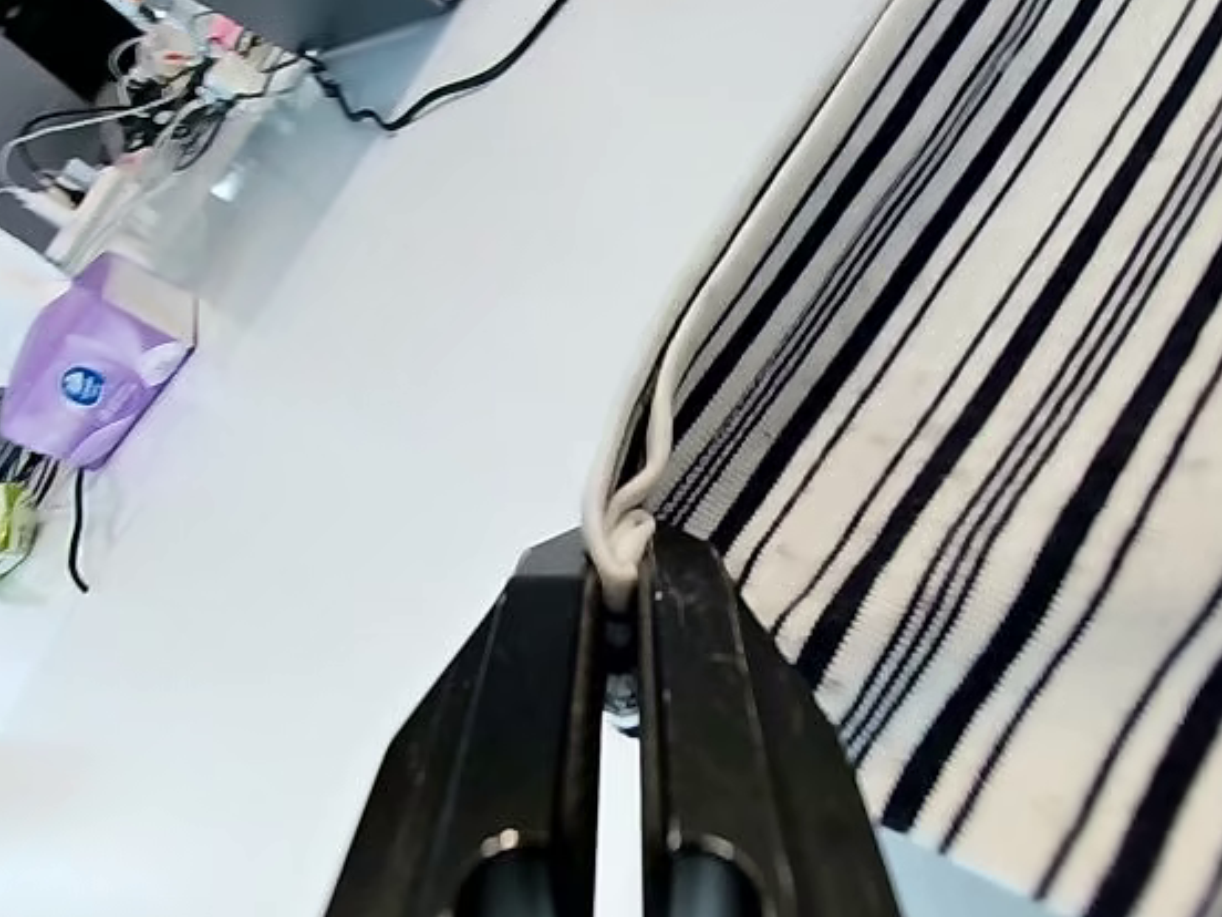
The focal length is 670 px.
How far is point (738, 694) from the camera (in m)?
0.06
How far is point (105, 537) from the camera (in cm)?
47.8
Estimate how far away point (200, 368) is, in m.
0.51
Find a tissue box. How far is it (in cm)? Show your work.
Pixel: (98, 355)
Opposite edges: (26, 448), (156, 280)
Size in the image = √((156 − 26)² + (448 − 280)²) = 212 px
Real size ≈ 14.7 cm
Depth = focal length × real size ÷ size in the image = 670 × 14.7 ÷ 212 = 46.5 cm
